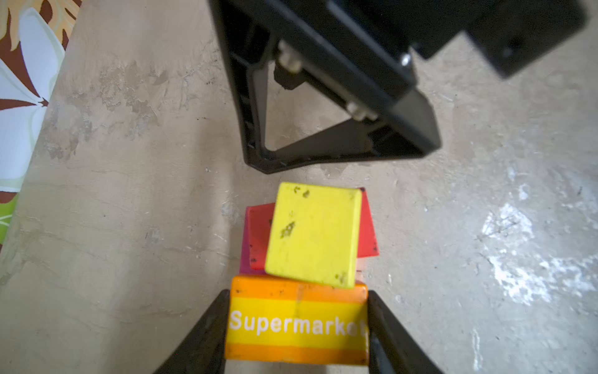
Q: A scanner reads this picture one horizontal line at a time, beginning with the bottom line. Which of the orange block located at (x=293, y=321) or the red block located at (x=256, y=227) does it reach first?
A: the orange block
Q: If the yellow cube located at (x=314, y=234) and the red block located at (x=256, y=227) were lined up directly in front of the lens without changing how far each is from it, which would be at least partly hidden, the red block located at (x=256, y=227) or the yellow cube located at (x=314, y=234)?
A: the red block
